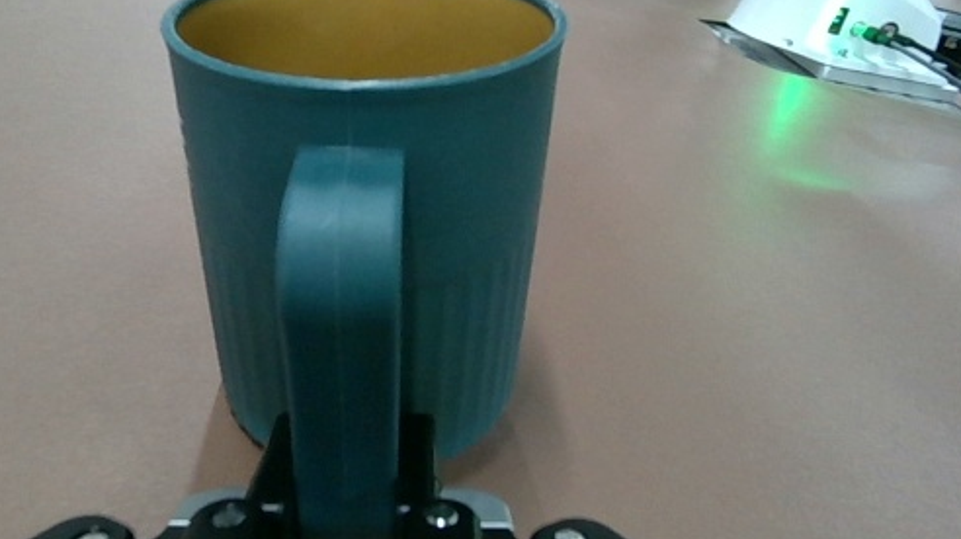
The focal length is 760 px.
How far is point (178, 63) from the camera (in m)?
0.13
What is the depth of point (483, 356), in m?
0.16
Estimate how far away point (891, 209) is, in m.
0.42
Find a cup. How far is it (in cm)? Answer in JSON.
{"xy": [366, 104], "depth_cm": 12.0}
